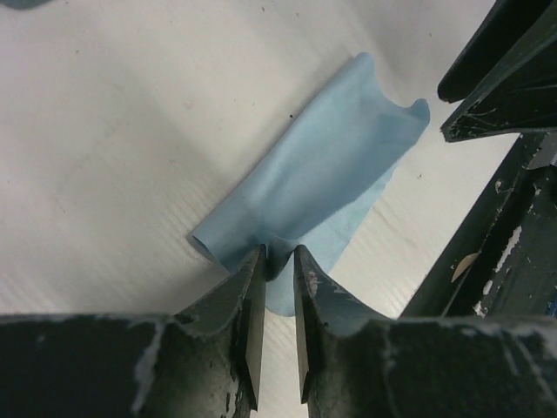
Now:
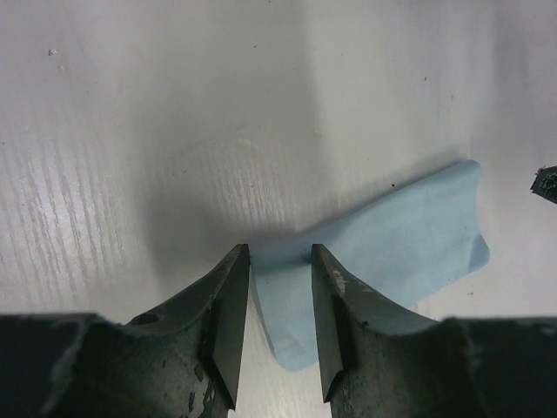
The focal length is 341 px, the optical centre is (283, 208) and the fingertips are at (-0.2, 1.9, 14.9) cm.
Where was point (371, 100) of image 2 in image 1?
[224, 50]
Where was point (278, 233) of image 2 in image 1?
[206, 212]
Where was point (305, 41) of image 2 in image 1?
[125, 25]
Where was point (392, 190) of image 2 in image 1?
[292, 120]
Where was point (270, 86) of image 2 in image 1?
[116, 82]
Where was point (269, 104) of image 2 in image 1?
[125, 99]
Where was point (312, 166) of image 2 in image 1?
[203, 136]
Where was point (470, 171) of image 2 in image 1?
[361, 63]
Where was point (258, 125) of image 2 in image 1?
[127, 124]
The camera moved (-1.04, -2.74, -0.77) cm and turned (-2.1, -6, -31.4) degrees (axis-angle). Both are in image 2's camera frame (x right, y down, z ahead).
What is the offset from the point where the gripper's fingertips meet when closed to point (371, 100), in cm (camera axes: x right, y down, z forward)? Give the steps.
Match in image 1: (224, 50)
Lens distortion: small
Corrected for the turn = (224, 50) rotated by (2.1, 6, 31.4) degrees = (353, 37)
Shift in y = 37 − 100 = -63 px
Pixels from centre = 37 − 208 = -171 px
Depth = (focal length × move down − pixels from centre × move ahead) / shift = (341 × (-2.74) − (-171) × (-0.77)) / (-63) = (-934.34 − 131.67) / (-63) = -1066.01 / (-63) = 16.9 cm
Right of the camera = (x − centre x) × depth / focal length = (371 − 283) × 16.9 / 341 = 4.4 cm
Down from the camera = (y − centre y) × depth / focal length = (100 − 208) × 16.9 / 341 = -5.4 cm
Offset = (right, down, depth) − fingertips = (4.4, -5.4, 16.9) − (-0.2, 1.9, 14.9) = (4.6, -7.3, 2.0) cm
Between the fingers? no
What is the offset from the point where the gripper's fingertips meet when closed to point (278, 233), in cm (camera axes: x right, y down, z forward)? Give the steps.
Match in image 1: (206, 212)
Lens distortion: small
Corrected for the turn = (206, 212) rotated by (2.1, 6, 31.4) degrees = (253, 169)
Shift in y = 169 − 233 = -64 px
Pixels from centre = 169 − 208 = -39 px
Depth = (focal length × move down − pixels from centre × move ahead) / shift = (341 × (-2.74) − (-39) × (-0.77)) / (-64) = (-934.34 − 30.03) / (-64) = -964.37 / (-64) = 15.1 cm
Right of the camera = (x − centre x) × depth / focal length = (278 − 283) × 15.1 / 341 = -0.2 cm
Down from the camera = (y − centre y) × depth / focal length = (233 − 208) × 15.1 / 341 = 1.1 cm
Offset = (right, down, depth) − fingertips = (-0.2, 1.1, 15.1) − (-0.2, 1.9, 14.9) = (0.0, -0.8, 0.2) cm
Between the fingers? maybe
